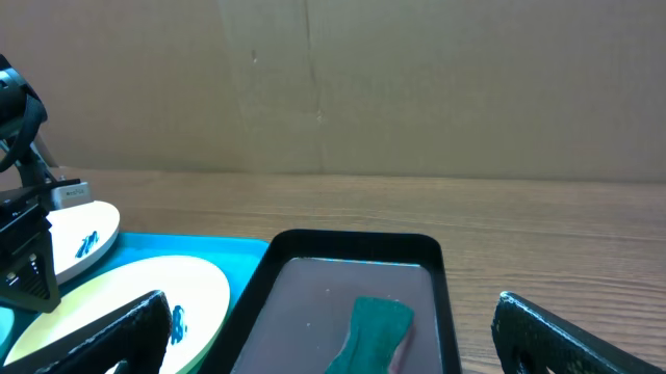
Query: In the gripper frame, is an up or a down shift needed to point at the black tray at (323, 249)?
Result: Down
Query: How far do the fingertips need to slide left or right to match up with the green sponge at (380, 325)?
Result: 0.043m right
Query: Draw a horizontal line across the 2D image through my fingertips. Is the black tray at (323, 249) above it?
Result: Yes
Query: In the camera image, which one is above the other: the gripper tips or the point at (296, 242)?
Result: The point at (296, 242)
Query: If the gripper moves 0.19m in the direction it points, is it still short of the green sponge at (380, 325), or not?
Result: No
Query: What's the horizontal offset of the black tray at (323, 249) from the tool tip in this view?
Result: 0.010m left
